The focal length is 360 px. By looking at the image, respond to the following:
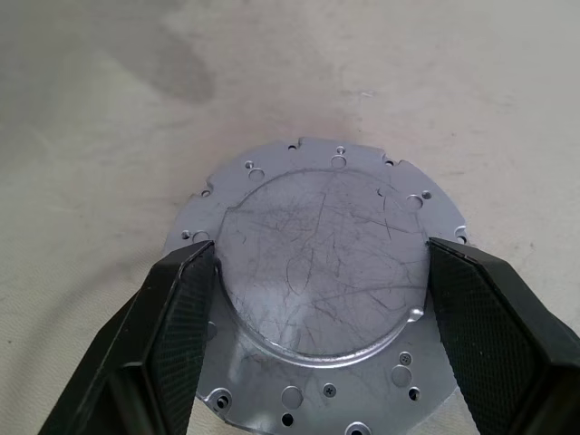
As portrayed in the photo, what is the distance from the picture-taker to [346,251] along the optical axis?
96mm

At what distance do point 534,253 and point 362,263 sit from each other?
82mm

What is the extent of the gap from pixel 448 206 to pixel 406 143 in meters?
0.06

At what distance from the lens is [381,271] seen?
0.310 ft

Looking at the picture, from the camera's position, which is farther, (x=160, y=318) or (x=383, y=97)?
(x=383, y=97)

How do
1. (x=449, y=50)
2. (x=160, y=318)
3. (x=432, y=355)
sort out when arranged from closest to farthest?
(x=160, y=318) → (x=432, y=355) → (x=449, y=50)

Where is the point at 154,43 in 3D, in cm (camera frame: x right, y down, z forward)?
(-6.4, -8.6, 17.5)

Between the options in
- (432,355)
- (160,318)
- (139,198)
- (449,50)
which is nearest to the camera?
(160,318)

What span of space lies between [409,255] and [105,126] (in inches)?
5.19

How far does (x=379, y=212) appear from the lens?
0.10 meters

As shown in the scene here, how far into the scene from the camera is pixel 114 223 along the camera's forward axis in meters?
0.13

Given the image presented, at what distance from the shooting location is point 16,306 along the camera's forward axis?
0.383 ft

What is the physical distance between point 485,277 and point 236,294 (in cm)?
5.8

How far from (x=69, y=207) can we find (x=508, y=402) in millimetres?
144

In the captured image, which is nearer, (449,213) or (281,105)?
(449,213)

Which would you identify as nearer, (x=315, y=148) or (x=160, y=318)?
(x=160, y=318)

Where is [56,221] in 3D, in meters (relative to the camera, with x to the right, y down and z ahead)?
(-0.084, 0.001, 0.131)

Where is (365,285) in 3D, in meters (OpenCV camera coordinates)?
(0.021, 0.018, 0.093)

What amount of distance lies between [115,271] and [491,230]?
13.8 centimetres

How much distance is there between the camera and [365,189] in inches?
4.14

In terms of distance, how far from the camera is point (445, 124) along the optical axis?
0.16 meters

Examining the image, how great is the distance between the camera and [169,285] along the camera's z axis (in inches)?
2.77

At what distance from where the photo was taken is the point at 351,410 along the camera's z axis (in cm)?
8.3
